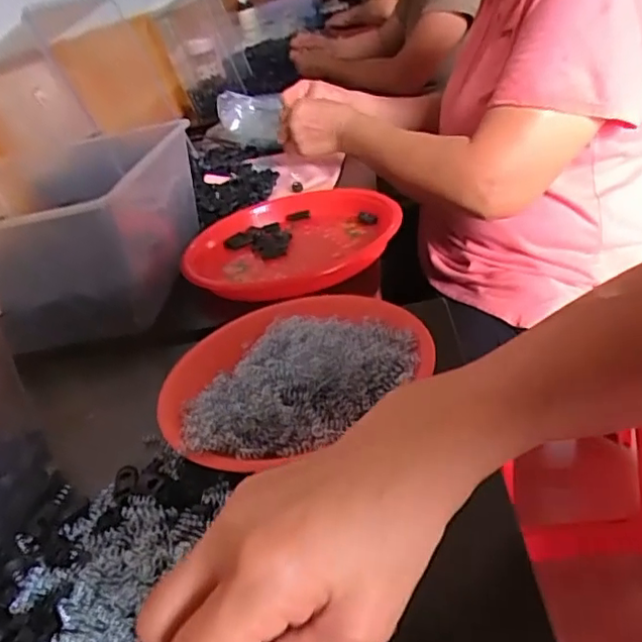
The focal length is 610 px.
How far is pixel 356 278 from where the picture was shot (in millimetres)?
601

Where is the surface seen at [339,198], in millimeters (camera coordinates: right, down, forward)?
(23, -151, 748)

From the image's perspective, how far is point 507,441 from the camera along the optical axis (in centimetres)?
24.6

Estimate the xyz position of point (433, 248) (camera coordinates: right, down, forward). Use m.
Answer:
(0.174, -0.112, 0.940)

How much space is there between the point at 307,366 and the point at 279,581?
209 mm

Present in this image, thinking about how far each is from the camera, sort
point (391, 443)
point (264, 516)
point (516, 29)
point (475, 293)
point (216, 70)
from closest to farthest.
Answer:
point (264, 516), point (391, 443), point (516, 29), point (475, 293), point (216, 70)

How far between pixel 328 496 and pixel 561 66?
2.039 feet

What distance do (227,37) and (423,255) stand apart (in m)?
1.925

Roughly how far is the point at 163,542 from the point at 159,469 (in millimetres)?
67

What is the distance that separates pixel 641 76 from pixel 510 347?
1.805 ft

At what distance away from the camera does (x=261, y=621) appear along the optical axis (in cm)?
19.5

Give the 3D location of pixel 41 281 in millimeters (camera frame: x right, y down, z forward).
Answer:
(-265, -38, 576)

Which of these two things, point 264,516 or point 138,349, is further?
point 138,349

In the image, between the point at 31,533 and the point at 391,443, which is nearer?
the point at 391,443

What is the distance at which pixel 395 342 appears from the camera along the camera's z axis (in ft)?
1.427

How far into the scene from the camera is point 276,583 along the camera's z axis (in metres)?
0.194

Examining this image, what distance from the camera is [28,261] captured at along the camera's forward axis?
0.563m

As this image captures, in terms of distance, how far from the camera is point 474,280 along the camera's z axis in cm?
85.4

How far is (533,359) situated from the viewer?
271 millimetres

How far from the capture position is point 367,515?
0.703 feet

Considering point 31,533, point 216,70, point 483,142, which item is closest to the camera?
point 31,533

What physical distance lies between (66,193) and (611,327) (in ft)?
2.822

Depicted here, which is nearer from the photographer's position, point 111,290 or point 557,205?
point 111,290
